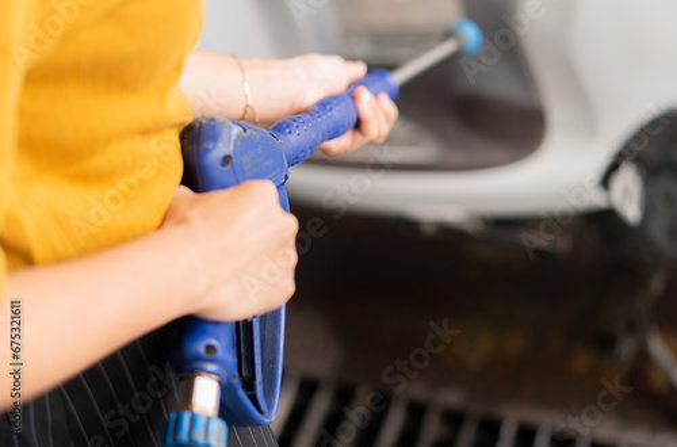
### Guess how far the gold bracelet @ (247, 92) is from the lens.
Seen from the camera, the gold bracelet @ (247, 92) lies at a depth of 90.4 cm.

### Guess how far the blue plastic casing @ (230, 168) is from the lens.
Seen from the camera, the blue plastic casing @ (230, 168) lies at a depth of 74.4 cm.

### Guess how far the surface at (167, 183) is from the lens.
Seen from the camera, the surface at (167, 183) lies at a depth of 71.9 cm.

### Guess how far the surface at (140, 188) is from the lens.
Seen from the camera, the surface at (140, 188) lies at a depth of 70.8 cm.

### Guess how far the surface at (597, 46) is from the lens.
Seen from the camera, the surface at (597, 46) lies at a depth of 107.1 cm.

### Guess how far the surface at (226, 218) is from the lens.
Seen from the camera, the surface at (226, 218) lies at a depth of 71.4 cm.

